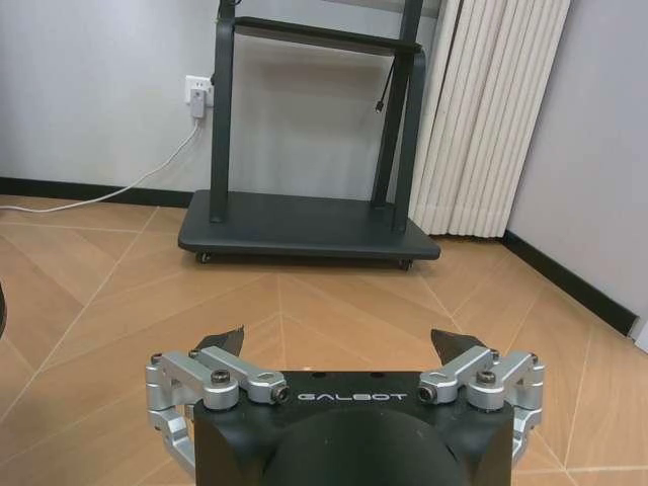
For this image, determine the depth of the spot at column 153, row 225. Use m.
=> 1.224 m
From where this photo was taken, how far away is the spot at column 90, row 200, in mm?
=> 1323 mm
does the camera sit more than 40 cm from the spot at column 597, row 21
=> yes
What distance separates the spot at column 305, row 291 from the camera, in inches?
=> 38.3 in
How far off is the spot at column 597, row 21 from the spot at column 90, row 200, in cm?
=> 162.4 cm
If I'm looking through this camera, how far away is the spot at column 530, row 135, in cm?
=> 128.4 cm
